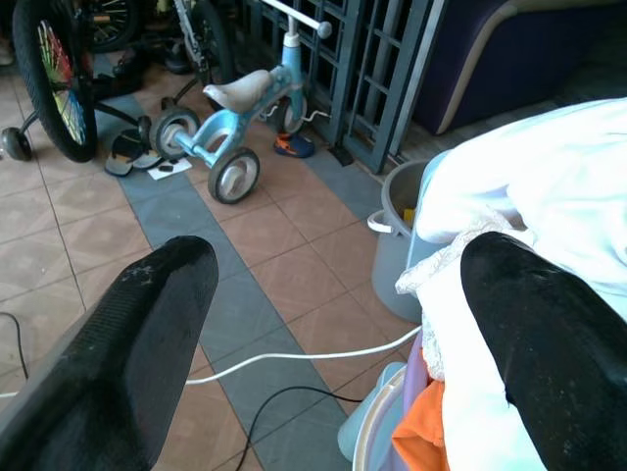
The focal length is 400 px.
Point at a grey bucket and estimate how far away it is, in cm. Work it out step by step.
Pixel: (402, 186)
Edge pixels: (392, 311), (398, 167)
Apparent size = sqrt((398 - 392)^2 + (311 - 167)^2) = 144 px
Real size ≈ 34.7 cm
Depth = focal length * real size / apparent size = 400 * 34.7 / 144 = 96.4 cm
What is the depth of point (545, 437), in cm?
7.2
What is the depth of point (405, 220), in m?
0.97
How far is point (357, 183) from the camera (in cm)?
126.8
